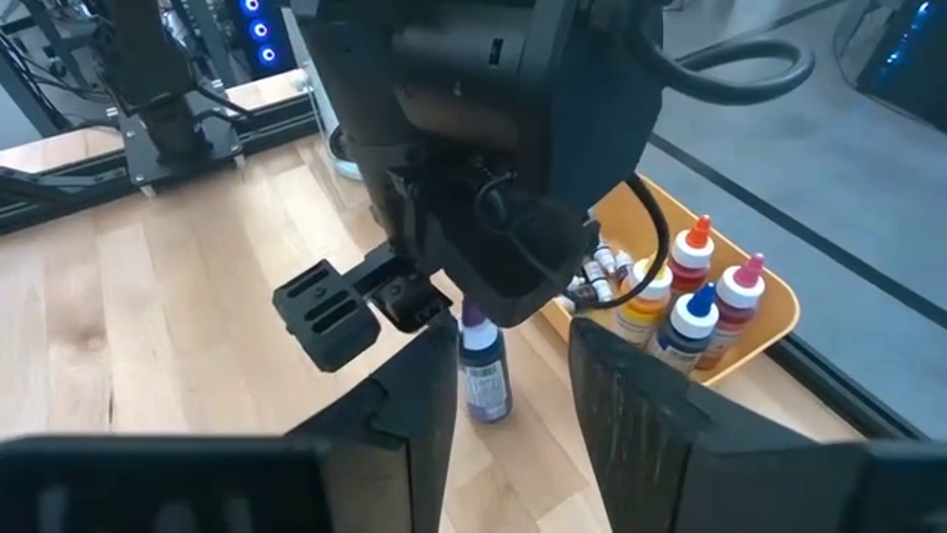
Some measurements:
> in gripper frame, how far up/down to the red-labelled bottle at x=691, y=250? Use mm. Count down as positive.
59
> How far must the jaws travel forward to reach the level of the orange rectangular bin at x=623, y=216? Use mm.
354
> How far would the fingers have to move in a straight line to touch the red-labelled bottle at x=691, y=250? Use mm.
286
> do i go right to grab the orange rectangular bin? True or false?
true
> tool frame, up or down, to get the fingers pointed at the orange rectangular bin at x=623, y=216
down
